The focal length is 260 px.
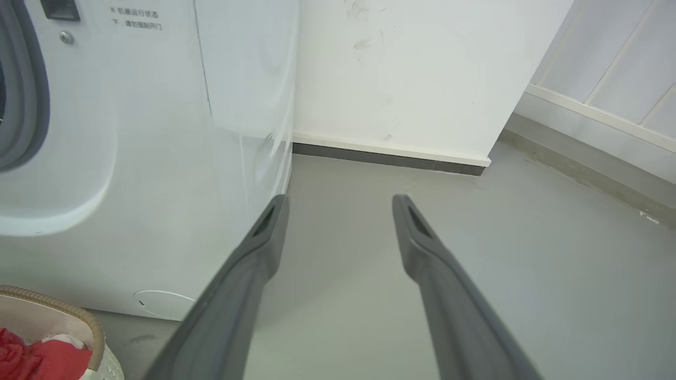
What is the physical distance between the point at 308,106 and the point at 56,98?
0.675 meters

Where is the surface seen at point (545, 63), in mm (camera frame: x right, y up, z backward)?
(961, 572, -1162)

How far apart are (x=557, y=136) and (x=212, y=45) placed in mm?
1559

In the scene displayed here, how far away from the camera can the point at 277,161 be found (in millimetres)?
527

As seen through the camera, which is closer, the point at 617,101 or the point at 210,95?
the point at 210,95

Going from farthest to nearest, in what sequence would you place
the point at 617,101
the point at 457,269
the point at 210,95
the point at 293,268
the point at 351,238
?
1. the point at 617,101
2. the point at 351,238
3. the point at 293,268
4. the point at 210,95
5. the point at 457,269

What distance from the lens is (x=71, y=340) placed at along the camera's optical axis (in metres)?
0.346

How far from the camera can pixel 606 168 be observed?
1031 mm

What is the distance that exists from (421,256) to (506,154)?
4.150 feet

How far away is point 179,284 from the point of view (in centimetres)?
34.9

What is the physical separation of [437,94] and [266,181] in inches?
24.32

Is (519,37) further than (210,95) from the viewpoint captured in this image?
Yes

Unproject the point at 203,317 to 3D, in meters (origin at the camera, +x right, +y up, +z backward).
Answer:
(-0.032, -0.031, -0.062)

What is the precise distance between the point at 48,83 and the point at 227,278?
0.259m

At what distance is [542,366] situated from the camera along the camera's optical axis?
18.41 inches

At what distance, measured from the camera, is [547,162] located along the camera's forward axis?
43.70 inches

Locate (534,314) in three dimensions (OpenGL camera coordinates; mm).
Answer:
(431, -278, -549)

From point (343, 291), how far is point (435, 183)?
1.714 feet

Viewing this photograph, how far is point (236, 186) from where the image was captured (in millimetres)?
276

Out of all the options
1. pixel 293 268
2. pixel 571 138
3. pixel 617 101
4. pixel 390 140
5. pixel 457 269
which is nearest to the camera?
pixel 457 269

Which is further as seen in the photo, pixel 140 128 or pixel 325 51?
pixel 325 51

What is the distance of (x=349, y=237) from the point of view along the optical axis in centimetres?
66.1

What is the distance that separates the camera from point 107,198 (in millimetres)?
243
